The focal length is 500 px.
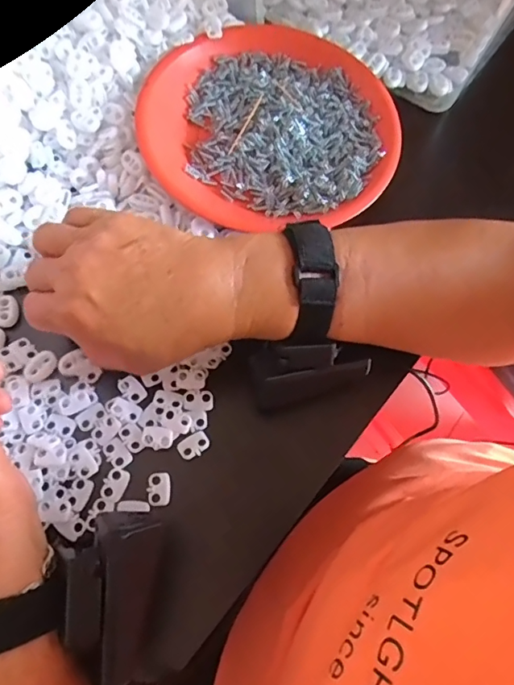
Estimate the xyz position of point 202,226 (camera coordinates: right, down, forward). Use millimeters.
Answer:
(-38, -81, 346)

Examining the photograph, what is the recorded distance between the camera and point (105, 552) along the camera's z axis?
0.219 meters

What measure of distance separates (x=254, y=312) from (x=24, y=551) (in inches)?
6.13

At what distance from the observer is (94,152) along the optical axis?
0.372 meters

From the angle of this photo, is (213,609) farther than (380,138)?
No

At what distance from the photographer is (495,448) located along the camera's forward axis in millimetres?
404

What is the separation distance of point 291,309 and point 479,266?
0.106 meters

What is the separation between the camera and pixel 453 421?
904 mm

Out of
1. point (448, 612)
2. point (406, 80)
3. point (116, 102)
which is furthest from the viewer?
point (406, 80)

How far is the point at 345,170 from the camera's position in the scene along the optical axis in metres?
0.371

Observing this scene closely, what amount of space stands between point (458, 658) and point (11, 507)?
186 millimetres

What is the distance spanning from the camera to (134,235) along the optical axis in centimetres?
27.6

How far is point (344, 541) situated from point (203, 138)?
312mm

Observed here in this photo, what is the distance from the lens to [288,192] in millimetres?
371

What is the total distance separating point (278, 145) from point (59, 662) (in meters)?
0.349

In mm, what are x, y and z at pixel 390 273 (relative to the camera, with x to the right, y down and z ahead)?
(75, -39, 280)

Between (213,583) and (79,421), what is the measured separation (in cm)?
12.6

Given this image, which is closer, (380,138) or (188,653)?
(188,653)

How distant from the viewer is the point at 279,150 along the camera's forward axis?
38.1 cm

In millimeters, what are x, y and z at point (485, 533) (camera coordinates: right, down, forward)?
(99, 83, 216)

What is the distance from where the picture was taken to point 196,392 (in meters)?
0.318

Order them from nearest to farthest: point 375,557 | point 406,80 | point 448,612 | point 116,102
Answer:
point 448,612
point 375,557
point 116,102
point 406,80
